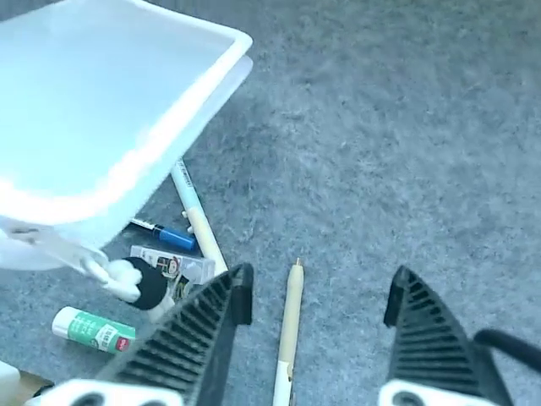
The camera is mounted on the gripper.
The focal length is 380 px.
1. Camera distance of the beige pen located at column 287, row 331, in millimeters? Reply in plain English.
It's 251 mm away.
2. How far is the point at column 206, row 216 from where the picture was taken, in millimeters? Reply in plain English.
I'd say 281 mm.
3. Give me the range from the camera to the point at column 296, row 161. Use millimeters. Reply in plain English.
That's 286 mm.
